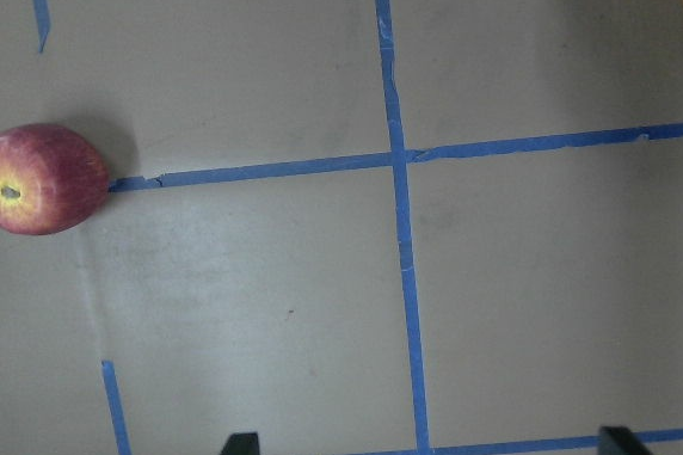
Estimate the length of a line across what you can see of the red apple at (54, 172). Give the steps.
Real size ≈ 7.3 cm
Opposite edges: (54, 124), (54, 232)
Apparent size = 232 - 124 = 108 px
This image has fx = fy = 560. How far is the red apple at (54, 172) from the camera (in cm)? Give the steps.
Distance = focal length × real size / apparent size = 560 × 7.3 / 108 = 37.9 cm
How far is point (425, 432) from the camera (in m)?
0.45
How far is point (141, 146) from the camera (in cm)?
40.7
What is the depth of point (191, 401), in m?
0.45
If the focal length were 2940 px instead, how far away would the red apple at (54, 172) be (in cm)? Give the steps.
Distance = focal length × real size / apparent size = 2940 × 7.3 / 108 = 198.7 cm
